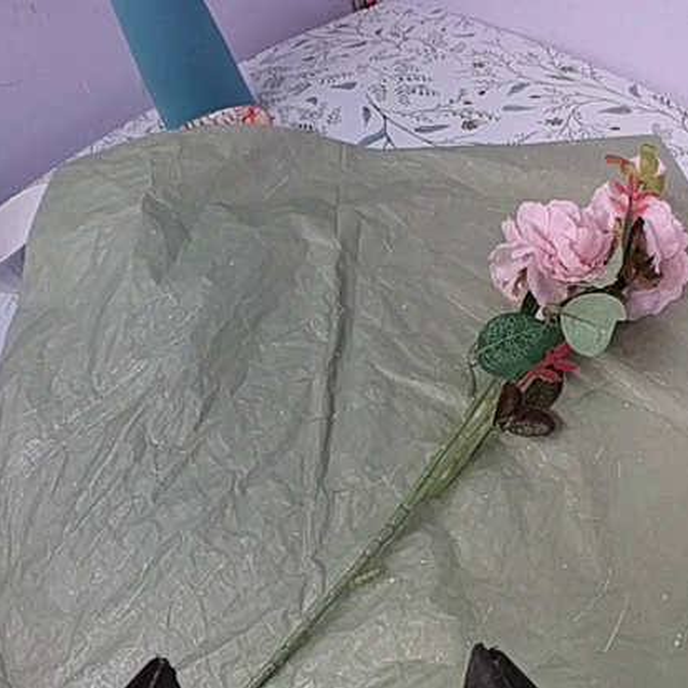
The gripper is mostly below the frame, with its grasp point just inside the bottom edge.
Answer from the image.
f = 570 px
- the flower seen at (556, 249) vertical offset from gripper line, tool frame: 4.3 cm up
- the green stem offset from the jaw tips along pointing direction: 16.9 cm
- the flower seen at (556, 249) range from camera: 25.6 cm
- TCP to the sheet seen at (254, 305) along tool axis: 27.6 cm
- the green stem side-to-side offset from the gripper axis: 7.4 cm to the right
